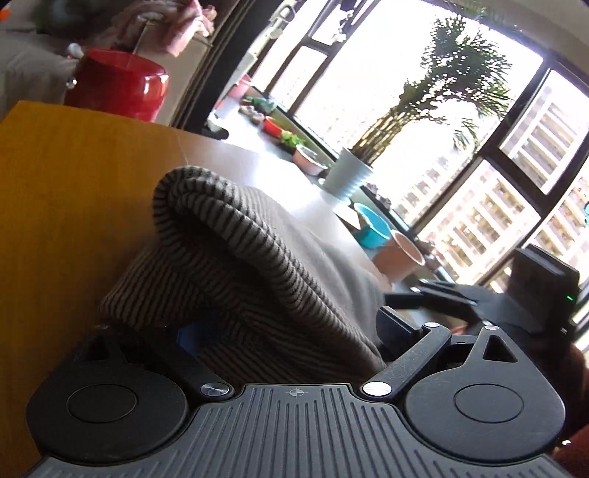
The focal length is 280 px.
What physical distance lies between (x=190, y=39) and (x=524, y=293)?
3.169 feet

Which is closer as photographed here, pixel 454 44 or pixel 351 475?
pixel 351 475

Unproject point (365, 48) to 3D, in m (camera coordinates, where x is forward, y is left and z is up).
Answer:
(2.259, -0.725, 2.016)

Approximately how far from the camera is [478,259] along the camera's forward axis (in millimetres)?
1717

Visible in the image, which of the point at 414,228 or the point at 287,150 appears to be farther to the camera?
the point at 287,150

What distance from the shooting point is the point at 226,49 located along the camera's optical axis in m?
1.078

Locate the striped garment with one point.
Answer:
(236, 257)

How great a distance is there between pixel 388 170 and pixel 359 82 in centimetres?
102.7

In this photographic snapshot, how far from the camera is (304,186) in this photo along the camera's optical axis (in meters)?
0.501

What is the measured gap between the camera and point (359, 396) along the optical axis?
0.062m

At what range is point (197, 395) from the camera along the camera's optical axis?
0.196ft

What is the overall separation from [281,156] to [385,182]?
3.024 feet

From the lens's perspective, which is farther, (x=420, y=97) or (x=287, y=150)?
(x=287, y=150)

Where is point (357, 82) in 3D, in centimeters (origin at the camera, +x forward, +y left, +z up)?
(237.5, -62.1, 161.0)

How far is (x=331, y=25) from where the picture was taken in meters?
2.505

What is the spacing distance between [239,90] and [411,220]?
8.537 feet

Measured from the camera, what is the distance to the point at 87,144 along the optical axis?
22.8cm

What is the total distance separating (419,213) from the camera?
199.9 cm
